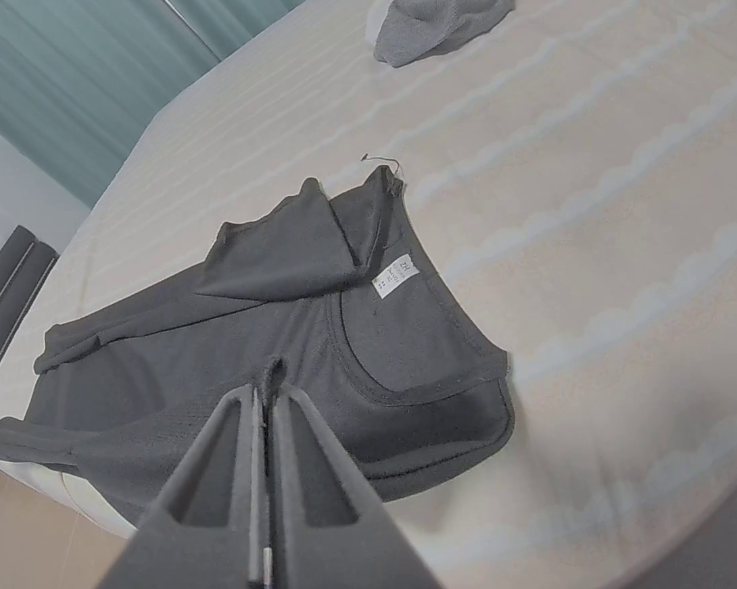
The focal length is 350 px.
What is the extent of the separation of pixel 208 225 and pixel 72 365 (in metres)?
0.289

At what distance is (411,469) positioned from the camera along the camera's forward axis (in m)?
0.177

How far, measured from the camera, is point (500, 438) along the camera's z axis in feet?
0.565

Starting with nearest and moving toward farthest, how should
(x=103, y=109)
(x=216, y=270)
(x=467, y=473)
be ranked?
(x=467, y=473) → (x=216, y=270) → (x=103, y=109)

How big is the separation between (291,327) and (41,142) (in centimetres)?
262.0

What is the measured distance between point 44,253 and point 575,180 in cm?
271.5

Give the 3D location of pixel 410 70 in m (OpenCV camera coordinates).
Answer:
(0.065, -0.259, 0.376)

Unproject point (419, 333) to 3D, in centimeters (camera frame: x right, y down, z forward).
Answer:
(3.1, 2.4, 22.4)

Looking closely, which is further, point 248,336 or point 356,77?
point 356,77

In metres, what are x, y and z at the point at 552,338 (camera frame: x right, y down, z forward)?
(0.098, 0.025, 0.190)

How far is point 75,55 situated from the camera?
1.128 meters

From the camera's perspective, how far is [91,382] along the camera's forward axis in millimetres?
340

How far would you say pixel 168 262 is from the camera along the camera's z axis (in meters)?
0.415

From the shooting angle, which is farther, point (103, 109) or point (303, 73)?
point (103, 109)

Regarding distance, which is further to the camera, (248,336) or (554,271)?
(248,336)

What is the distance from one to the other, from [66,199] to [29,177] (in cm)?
34.2

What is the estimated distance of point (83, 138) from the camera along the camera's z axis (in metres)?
1.582

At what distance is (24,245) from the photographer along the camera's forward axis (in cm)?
157.1

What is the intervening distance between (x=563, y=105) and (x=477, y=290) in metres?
0.169

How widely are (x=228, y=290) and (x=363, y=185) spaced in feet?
0.502

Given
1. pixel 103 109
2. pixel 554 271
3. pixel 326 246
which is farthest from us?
pixel 103 109

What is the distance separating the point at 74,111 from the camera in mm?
1406

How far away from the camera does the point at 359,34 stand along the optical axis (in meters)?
0.517
